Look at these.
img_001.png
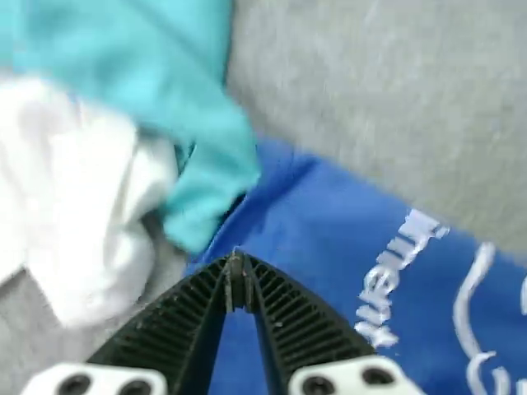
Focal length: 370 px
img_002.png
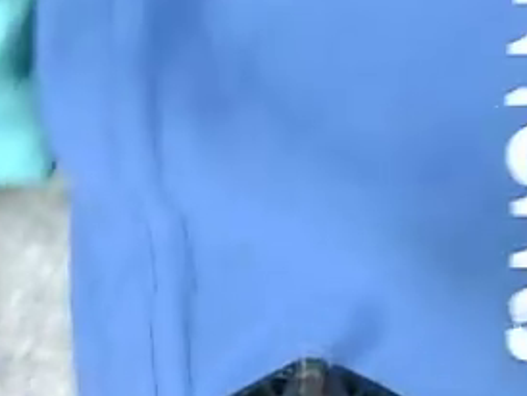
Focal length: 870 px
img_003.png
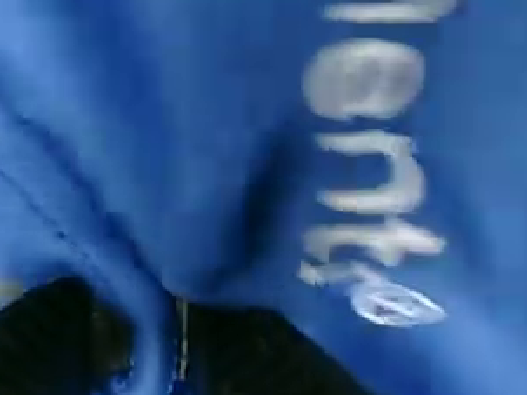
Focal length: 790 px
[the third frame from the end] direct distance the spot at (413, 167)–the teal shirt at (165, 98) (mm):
115
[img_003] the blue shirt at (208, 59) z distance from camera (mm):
100
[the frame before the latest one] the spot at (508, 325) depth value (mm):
147
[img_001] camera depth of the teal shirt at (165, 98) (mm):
134
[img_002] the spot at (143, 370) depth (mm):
162
